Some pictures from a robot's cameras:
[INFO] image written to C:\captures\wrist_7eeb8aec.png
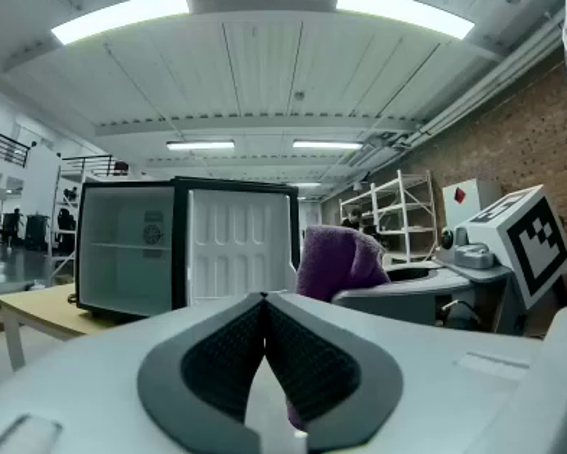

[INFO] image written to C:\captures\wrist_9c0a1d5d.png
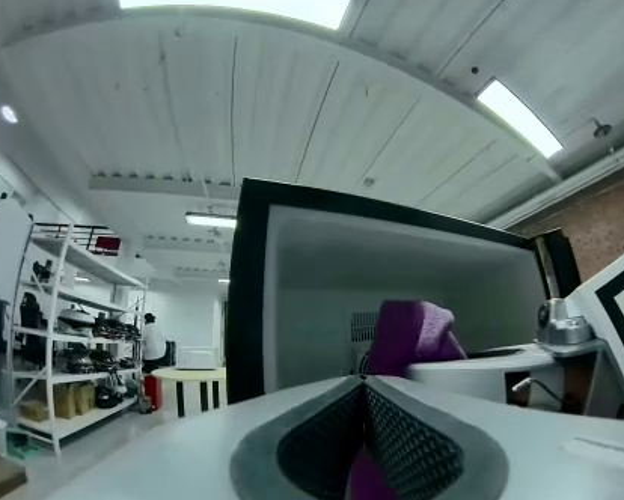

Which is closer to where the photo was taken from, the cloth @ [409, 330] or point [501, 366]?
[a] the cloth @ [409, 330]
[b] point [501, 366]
[b] point [501, 366]
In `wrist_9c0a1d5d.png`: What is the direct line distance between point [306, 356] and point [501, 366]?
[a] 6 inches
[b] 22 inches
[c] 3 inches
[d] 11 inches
[d] 11 inches
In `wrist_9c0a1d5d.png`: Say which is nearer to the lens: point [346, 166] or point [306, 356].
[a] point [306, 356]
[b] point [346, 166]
[a] point [306, 356]
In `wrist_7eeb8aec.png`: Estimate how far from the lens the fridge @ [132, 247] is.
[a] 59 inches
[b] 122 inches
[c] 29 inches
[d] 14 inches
[c] 29 inches
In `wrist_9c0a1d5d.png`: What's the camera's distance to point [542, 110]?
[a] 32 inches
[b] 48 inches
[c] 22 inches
[b] 48 inches
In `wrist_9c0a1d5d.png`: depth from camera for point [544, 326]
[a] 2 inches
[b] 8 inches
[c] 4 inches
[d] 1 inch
[c] 4 inches
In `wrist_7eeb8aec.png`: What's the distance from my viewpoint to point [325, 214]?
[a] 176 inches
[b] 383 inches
[a] 176 inches
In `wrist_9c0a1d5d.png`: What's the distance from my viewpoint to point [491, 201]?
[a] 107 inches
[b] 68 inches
[a] 107 inches
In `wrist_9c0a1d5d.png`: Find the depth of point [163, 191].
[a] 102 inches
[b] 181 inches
[a] 102 inches
